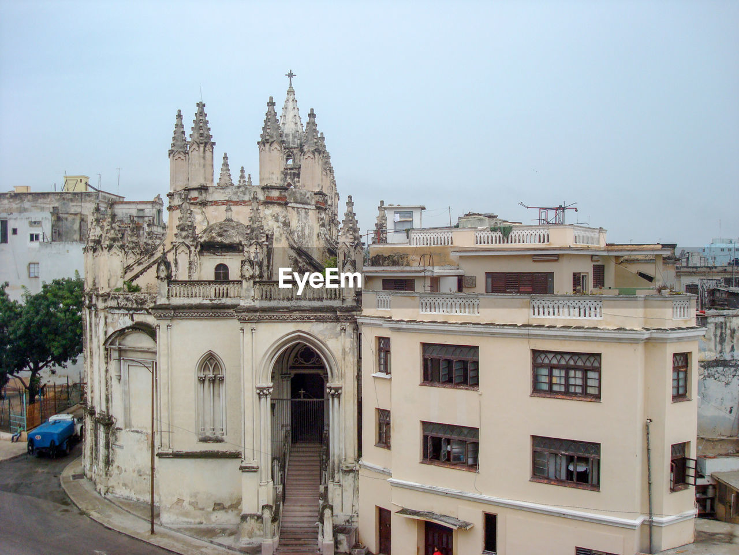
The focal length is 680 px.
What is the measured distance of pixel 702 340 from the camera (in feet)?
88.0

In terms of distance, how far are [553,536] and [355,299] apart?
34.8 ft

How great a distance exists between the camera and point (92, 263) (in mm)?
34562

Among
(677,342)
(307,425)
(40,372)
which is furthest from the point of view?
(40,372)

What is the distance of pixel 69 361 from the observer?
54.6 m

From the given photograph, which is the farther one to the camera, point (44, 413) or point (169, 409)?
point (44, 413)

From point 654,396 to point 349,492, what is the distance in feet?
37.9

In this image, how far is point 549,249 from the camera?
75.6 feet

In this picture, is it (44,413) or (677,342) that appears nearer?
(677,342)

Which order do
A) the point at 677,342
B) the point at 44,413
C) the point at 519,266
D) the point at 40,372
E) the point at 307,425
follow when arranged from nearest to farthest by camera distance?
the point at 677,342 < the point at 519,266 < the point at 307,425 < the point at 44,413 < the point at 40,372

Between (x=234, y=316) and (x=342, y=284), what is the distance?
501 centimetres

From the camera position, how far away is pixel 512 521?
20062mm

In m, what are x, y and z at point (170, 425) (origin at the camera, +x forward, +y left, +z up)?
(27.61, 8.06, -5.96)

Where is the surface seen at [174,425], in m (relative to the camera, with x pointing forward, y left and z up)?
(27.62, 7.88, -5.96)

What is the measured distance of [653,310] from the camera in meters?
18.5

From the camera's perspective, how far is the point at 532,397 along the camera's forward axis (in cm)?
1980

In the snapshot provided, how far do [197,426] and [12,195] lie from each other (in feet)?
139

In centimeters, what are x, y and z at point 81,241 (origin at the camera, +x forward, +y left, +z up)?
(5841, 2465, 308)

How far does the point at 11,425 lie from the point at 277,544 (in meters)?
25.9

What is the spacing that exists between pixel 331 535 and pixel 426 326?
27.5ft

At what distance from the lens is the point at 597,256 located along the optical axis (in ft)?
81.5

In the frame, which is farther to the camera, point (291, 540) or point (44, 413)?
point (44, 413)

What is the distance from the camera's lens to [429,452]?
2197 cm
